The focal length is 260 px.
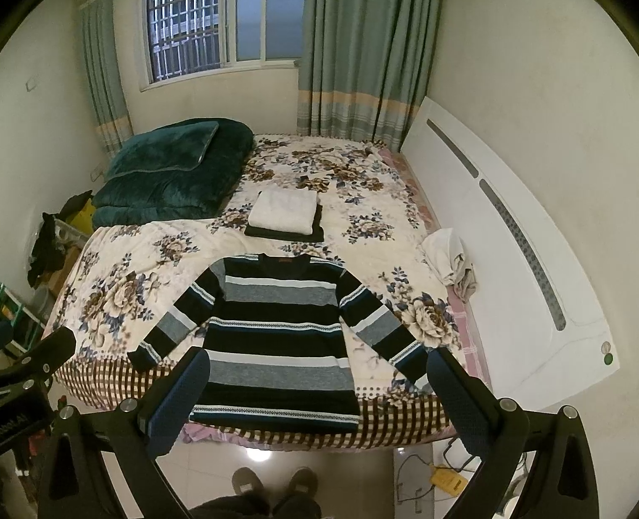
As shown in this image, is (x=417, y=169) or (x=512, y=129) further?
(x=417, y=169)

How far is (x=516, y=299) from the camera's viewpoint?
2.119ft

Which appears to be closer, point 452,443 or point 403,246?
point 452,443

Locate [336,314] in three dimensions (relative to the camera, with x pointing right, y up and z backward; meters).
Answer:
(0.054, -0.171, -0.797)

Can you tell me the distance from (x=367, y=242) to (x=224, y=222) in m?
0.597

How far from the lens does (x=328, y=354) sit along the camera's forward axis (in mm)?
706

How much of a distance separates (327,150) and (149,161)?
1015mm

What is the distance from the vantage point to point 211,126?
3.838 ft

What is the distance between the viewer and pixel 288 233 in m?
0.998

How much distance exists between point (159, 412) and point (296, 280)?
0.809 metres

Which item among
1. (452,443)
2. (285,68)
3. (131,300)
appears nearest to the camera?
(452,443)

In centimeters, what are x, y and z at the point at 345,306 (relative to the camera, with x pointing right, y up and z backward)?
(8.4, -15.0, -82.1)

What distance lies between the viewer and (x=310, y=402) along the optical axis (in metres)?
0.610

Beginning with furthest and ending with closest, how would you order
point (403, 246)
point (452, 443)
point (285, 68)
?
1. point (285, 68)
2. point (403, 246)
3. point (452, 443)

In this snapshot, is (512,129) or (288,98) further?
(288,98)

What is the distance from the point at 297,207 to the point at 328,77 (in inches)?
41.76

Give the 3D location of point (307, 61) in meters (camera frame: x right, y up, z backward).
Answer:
(-0.072, 1.266, -1.299)

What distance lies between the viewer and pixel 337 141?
1.565 metres

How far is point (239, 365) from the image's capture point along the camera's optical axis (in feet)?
2.164

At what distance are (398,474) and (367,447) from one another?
50.0cm

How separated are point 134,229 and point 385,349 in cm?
117.8

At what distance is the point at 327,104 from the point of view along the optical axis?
154.7 centimetres

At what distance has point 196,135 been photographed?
110.8 centimetres
